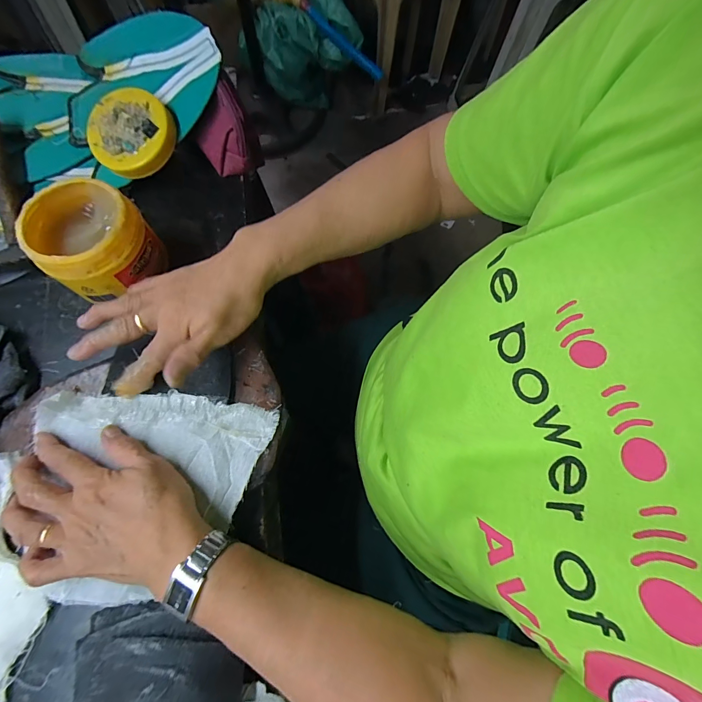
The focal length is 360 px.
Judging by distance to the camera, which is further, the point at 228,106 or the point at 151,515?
the point at 228,106

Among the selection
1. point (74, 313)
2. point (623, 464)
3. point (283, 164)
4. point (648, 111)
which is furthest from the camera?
point (283, 164)

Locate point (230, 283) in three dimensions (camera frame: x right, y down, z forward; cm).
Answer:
(-10.0, -5.6, 29.8)

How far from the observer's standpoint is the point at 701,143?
0.134m

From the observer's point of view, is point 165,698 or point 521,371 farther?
point 165,698

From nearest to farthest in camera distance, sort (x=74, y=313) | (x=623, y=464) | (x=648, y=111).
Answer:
(x=648, y=111)
(x=623, y=464)
(x=74, y=313)

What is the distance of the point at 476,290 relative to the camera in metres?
0.228

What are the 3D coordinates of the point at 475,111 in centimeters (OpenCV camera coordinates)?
(8.8, -16.9, 25.4)

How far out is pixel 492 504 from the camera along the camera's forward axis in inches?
8.33

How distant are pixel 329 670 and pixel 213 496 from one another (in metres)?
0.149

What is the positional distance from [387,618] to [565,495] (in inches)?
6.14

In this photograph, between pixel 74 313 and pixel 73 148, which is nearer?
pixel 74 313

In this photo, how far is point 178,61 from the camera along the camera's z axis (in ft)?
1.319

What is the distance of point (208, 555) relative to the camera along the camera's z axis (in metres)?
0.249

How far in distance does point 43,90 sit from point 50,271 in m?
0.317

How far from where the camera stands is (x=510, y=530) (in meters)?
0.197

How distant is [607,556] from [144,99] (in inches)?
21.62

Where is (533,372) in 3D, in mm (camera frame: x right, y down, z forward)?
(97, 11, 191)

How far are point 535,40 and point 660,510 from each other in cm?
125.3

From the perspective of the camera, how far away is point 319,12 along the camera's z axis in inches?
46.12

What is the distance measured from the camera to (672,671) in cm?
13.9

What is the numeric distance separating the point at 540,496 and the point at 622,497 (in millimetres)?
37

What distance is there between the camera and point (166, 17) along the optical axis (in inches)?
15.80
